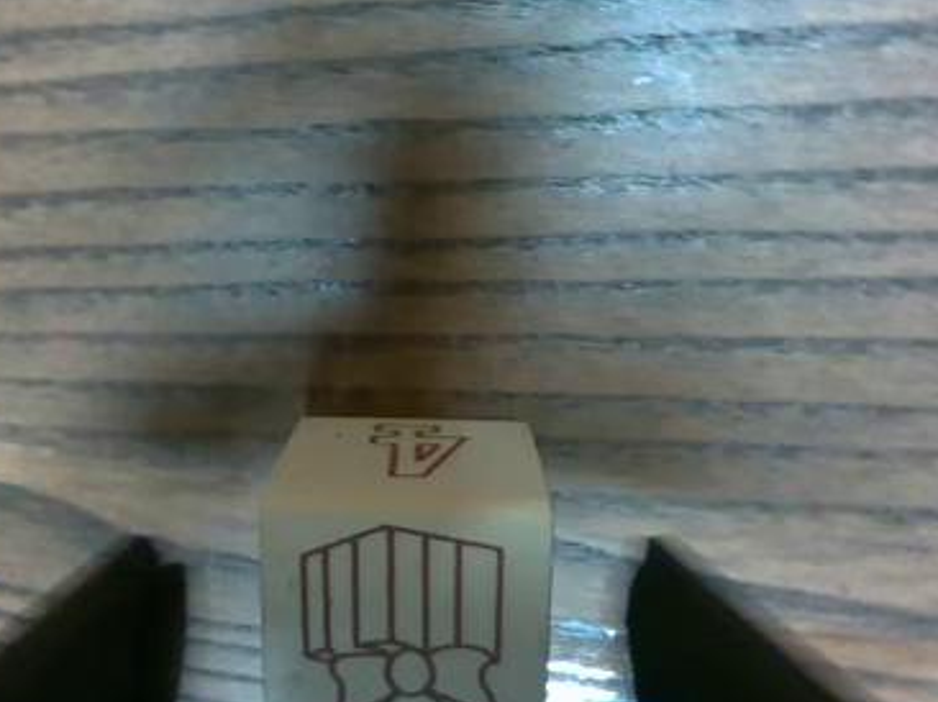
**How far should the hand move laterally to line up with the pale cream cube (cm)?**
0.3 to the right

